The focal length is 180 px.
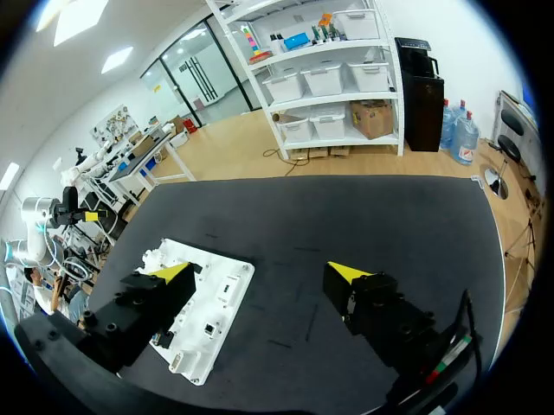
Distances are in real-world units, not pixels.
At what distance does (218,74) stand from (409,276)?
3497mm

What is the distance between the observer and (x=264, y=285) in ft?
0.911

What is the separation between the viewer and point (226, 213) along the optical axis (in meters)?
0.432

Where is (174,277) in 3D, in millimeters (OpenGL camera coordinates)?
(-48, -39, -81)

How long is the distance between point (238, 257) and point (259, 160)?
1635 mm

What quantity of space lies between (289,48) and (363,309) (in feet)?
4.932

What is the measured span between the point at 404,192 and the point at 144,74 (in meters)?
4.629

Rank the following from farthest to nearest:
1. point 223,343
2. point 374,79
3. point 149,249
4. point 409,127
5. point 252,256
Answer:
point 409,127, point 374,79, point 149,249, point 252,256, point 223,343

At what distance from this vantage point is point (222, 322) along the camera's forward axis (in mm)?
245

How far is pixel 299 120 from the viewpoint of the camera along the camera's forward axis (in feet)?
4.497

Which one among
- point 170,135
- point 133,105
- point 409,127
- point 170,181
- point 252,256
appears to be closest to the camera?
point 252,256

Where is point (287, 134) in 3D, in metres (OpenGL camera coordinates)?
(0.180, 0.603, -1.534)

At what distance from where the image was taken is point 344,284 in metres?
0.080

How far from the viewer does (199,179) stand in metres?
2.127

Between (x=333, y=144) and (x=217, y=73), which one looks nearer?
(x=333, y=144)

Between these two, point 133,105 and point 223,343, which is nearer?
point 223,343

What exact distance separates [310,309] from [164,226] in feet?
1.572

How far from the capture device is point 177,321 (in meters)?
0.267

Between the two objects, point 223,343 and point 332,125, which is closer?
point 223,343

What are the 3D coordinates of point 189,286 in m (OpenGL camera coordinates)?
(-0.047, -0.051, -0.095)

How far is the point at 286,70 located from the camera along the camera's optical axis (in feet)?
4.260

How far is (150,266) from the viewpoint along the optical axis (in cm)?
36.9

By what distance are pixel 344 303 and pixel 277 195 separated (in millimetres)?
334
